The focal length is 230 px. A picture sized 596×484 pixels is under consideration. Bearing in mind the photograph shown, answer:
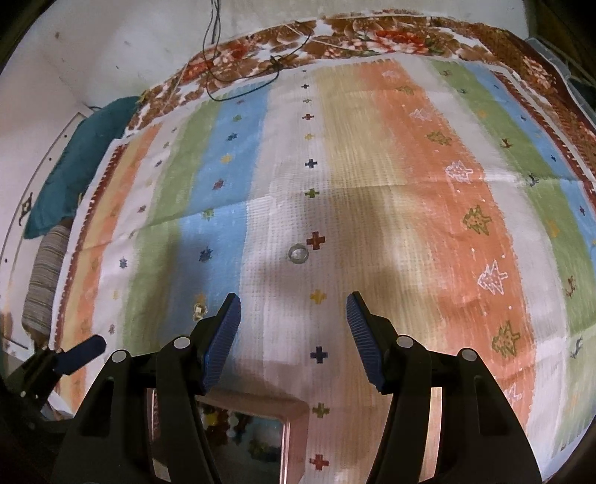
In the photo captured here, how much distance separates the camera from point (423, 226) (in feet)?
0.703

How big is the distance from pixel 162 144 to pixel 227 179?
0.297 metres

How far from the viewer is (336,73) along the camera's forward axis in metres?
0.395

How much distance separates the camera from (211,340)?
7.8 cm

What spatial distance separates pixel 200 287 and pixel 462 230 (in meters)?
0.307

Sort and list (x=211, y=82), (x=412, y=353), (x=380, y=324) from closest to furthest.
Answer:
(x=412, y=353)
(x=380, y=324)
(x=211, y=82)

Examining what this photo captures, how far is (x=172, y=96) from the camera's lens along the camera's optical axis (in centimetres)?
57.7

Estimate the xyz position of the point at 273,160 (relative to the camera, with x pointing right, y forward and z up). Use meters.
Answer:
(-0.033, 0.312, 0.118)

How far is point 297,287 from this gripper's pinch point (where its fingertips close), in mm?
95

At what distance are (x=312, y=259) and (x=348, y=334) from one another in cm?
8.3

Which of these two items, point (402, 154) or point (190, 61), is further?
point (190, 61)

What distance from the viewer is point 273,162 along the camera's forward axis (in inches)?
12.20

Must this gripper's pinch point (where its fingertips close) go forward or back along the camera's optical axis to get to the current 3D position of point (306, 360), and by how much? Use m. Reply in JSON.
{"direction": "forward", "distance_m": 0.062}

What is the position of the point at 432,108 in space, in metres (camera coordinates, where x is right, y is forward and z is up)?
(0.229, 0.289, 0.229)

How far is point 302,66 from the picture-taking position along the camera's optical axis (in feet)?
1.482

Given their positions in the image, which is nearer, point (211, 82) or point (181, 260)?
point (181, 260)

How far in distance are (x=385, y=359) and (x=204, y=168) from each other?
1.253ft

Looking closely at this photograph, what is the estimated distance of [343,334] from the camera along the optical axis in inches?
7.61

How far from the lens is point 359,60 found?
411 mm

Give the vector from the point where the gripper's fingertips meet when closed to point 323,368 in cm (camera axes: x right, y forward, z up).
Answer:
(2.2, 5.5, -7.6)

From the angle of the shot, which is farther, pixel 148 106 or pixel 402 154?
pixel 148 106

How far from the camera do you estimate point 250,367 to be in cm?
20.0

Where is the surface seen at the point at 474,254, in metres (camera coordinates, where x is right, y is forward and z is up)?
(0.185, 0.187, -0.011)

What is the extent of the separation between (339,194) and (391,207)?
6.1cm

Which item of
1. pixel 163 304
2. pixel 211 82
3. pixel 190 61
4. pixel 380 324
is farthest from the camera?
pixel 190 61

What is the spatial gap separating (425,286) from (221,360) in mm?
188

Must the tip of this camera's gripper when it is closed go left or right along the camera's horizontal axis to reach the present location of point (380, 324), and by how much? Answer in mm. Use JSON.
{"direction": "right", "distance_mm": 34}
